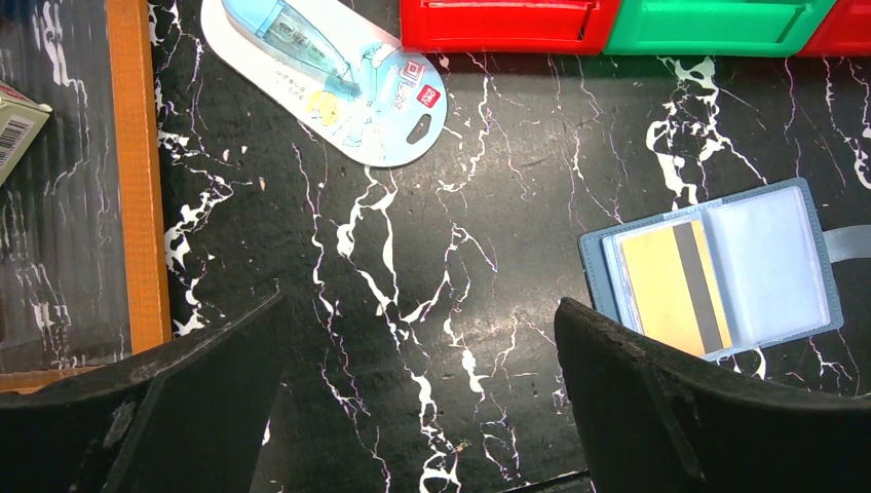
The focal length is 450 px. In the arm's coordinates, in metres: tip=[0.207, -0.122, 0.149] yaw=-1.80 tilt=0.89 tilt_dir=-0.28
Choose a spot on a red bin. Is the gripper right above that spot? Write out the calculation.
Red bin: at (542, 26)
Going straight down, the gripper lands at: (410, 280)
Error right in the picture: about 0.073 m
Error up in the picture: about 0.143 m
Picture right, in the arm's axes = (cos(yaw), sin(yaw)) = (cos(-1.80), sin(-1.80)) = (-0.227, -0.974)
Picture up, in the arm's axes = (-sin(yaw), cos(yaw)) = (0.974, -0.227)
Move = error right * picture right + error up * picture up = 0.073 * (-0.227, -0.974) + 0.143 * (0.974, -0.227) = (0.123, -0.104) m
Target = tip + move = (0.207, -0.122) + (0.123, -0.104) = (0.330, -0.226) m
Distance to move = sqrt(0.123^2 + (-0.104)^2) = 0.161 m
Lined up (within 0.02 m)? 0.161 >= 0.02, so no
